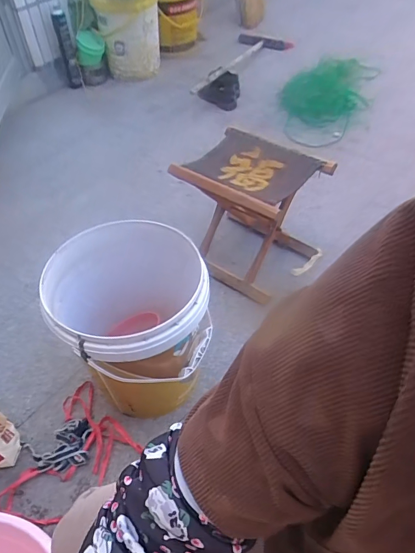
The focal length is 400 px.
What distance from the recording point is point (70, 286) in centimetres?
83.3

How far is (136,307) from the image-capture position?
950 millimetres

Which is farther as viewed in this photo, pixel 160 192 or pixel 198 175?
pixel 160 192

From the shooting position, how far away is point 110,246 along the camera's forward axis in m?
0.862

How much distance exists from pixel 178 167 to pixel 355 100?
1406mm

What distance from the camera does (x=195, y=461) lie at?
243mm

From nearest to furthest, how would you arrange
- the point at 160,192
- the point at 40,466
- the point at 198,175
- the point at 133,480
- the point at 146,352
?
the point at 133,480 < the point at 146,352 < the point at 40,466 < the point at 198,175 < the point at 160,192

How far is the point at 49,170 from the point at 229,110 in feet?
3.101

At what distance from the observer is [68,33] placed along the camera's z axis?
2276 millimetres

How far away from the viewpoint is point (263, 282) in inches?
46.33

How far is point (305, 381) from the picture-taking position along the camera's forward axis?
0.653 feet

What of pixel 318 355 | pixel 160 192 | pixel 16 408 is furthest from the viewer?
pixel 160 192

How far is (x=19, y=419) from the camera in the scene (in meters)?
0.890

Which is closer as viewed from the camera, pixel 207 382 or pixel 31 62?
pixel 207 382

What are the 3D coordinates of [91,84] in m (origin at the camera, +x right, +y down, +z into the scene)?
(-0.650, -1.013, 2.406)

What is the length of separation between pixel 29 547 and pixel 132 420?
1.094ft

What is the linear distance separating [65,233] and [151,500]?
128.4cm

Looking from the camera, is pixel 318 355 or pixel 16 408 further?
pixel 16 408

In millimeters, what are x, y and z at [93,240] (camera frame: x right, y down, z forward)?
(-242, -67, 846)

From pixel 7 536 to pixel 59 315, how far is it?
0.429 m

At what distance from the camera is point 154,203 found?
5.017 feet

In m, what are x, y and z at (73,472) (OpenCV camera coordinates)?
(-0.296, 0.431, 0.788)

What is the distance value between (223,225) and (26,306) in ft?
2.281
